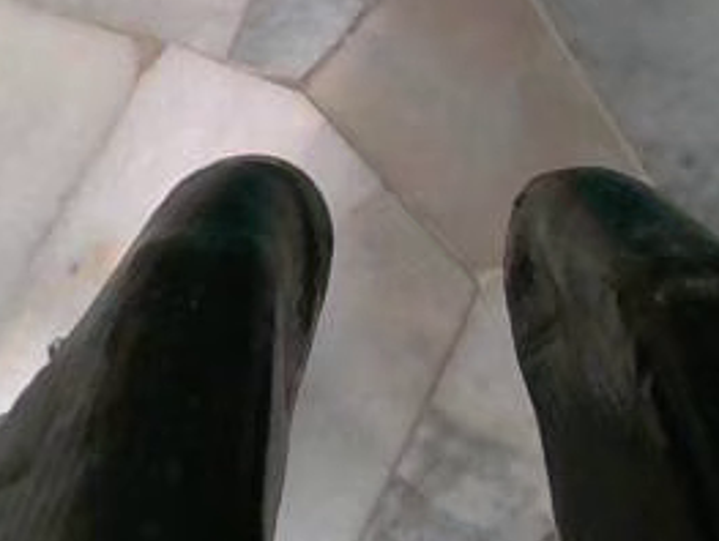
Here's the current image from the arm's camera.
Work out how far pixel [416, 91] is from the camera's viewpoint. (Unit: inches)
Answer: 24.9
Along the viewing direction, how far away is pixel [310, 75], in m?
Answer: 0.630
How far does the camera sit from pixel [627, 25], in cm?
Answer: 62.9
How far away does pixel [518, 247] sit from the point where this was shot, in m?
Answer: 0.103
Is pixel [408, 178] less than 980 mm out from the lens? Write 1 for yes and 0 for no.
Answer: 1
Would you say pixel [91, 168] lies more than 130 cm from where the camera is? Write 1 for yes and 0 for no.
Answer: 0
